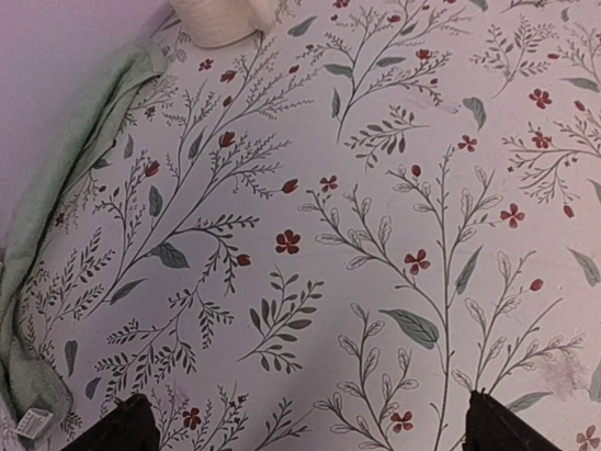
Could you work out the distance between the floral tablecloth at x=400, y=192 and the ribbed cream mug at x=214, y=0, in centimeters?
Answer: 23.3 centimeters.
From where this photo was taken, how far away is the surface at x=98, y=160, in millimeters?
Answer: 337 millimeters.
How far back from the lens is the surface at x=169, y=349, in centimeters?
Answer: 23.0 centimeters.
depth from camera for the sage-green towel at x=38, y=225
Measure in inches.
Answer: 11.9 inches.
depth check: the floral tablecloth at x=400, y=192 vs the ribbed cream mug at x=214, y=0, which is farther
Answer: The ribbed cream mug.
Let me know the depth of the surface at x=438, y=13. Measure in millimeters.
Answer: 265 millimeters.
